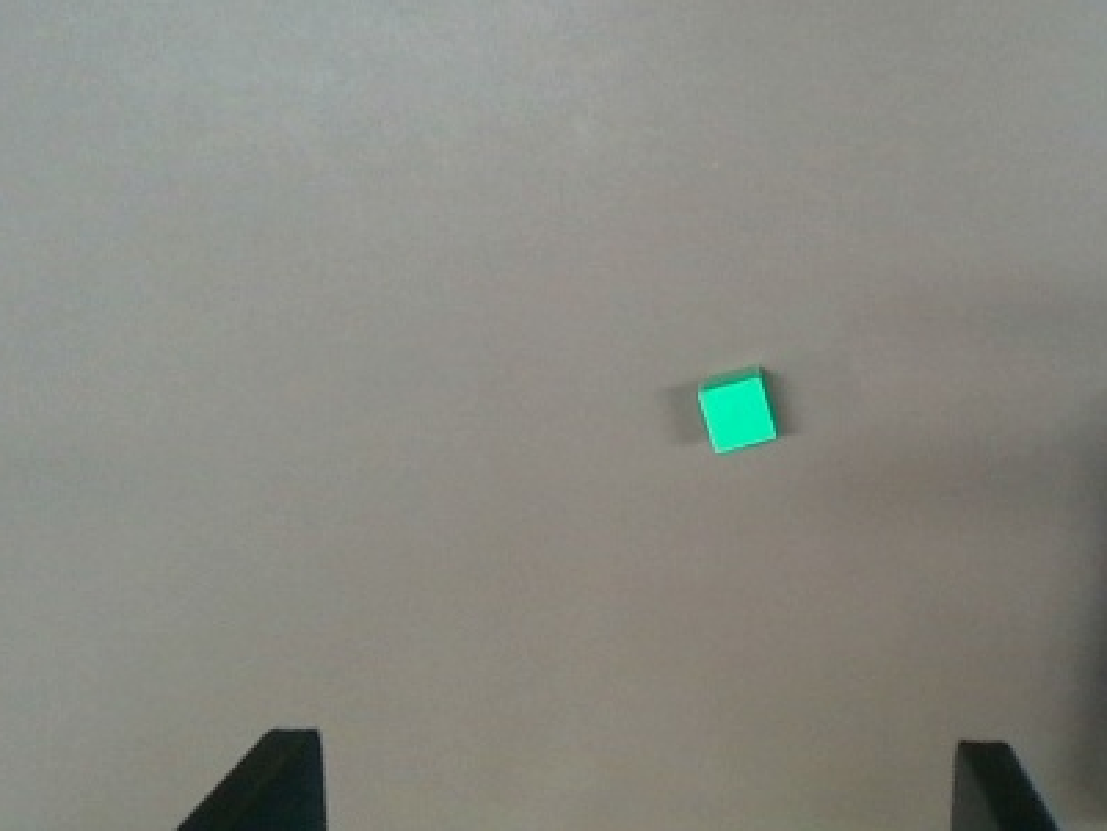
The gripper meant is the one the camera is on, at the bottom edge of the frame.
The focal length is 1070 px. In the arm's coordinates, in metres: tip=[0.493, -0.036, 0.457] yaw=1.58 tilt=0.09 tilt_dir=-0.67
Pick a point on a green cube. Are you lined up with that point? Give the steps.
Green cube: at (732, 404)
Going straight down, the gripper lands at: (733, 391)
Offset right in the picture ≈ -0.001 m
Offset up in the picture ≈ -0.007 m
Picture right, in the arm's axes = (cos(yaw), sin(yaw)) = (cos(1.58), sin(1.58)) = (-0.009, 1.000)
Picture up, in the arm's axes = (-sin(yaw), cos(yaw)) = (-1.000, -0.009)
Move = offset right · picture right + offset up · picture up = -0.001 · (-0.009, 1.000) + (-0.007) · (-1.000, -0.009) = (0.007, -0.001) m
Target = tip + move = (0.493, -0.036) + (0.007, -0.001) = (0.500, -0.037) m
Length of the move = √(0.007² + (-0.001)²) = 0.007 m
Lined up (within 0.02 m)? 0.007 < 0.02, so yes
